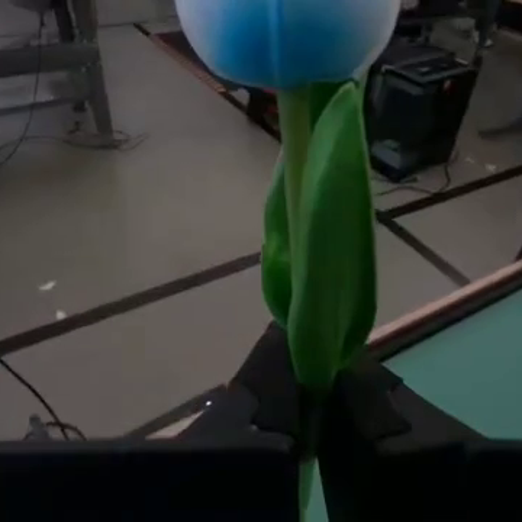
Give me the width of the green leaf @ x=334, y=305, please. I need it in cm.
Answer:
1.3 centimetres
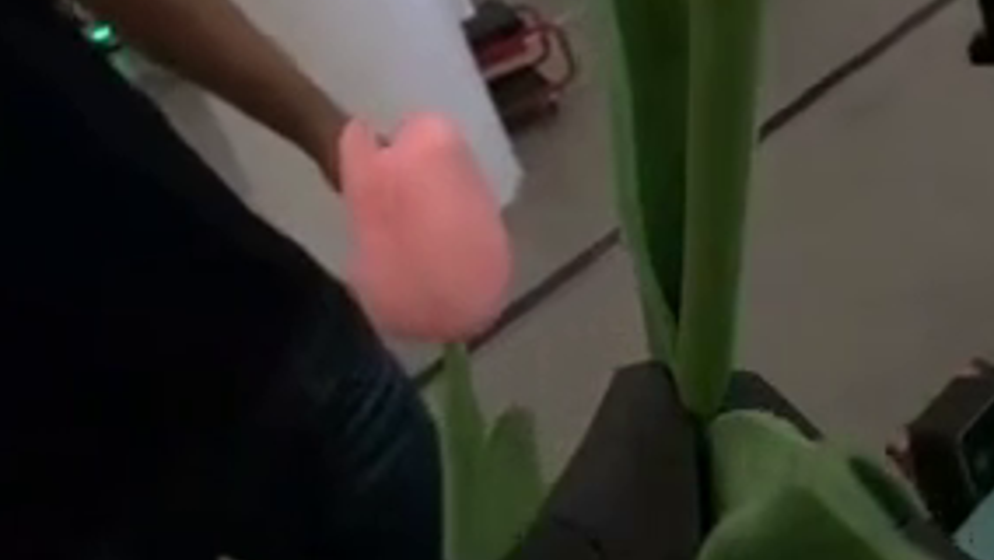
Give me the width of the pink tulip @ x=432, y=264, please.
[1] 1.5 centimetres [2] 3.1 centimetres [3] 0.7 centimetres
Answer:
[2]
